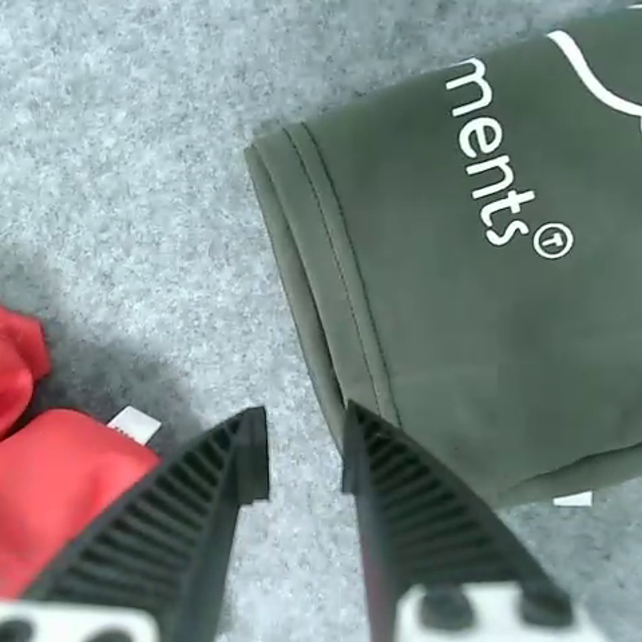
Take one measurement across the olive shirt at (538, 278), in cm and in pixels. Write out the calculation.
Physical size ≈ 16.4 cm
Edge pixels: (483, 55), (590, 490)
Apparent size = √((590 - 483)² + (490 - 55)²) = 448 px
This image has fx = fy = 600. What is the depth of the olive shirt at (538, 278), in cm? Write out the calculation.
Depth = focal length · physical size / apparent size = 600 · 16.4 / 448 = 22.0 cm
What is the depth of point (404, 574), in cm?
8.3
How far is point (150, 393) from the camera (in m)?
0.235
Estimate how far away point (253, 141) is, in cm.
21.1
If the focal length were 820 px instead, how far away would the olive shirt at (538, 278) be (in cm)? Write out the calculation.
Depth = focal length · physical size / apparent size = 820 · 16.4 / 448 = 30.0 cm
